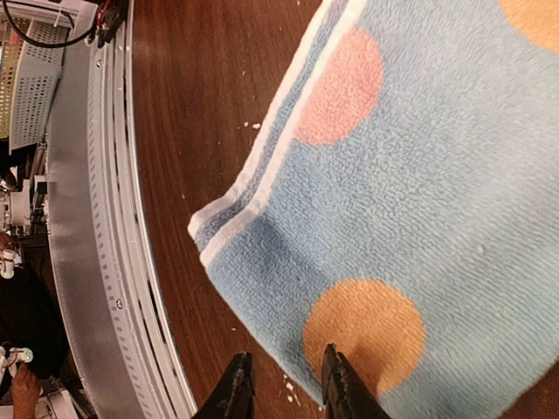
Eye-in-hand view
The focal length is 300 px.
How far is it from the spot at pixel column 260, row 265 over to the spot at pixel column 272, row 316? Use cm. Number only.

2.0

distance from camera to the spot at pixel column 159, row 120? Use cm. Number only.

19.6

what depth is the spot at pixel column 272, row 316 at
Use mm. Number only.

108

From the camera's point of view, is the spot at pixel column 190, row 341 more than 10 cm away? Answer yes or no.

yes

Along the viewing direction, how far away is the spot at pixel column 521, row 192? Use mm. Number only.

67

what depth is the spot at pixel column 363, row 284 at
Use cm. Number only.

9.7

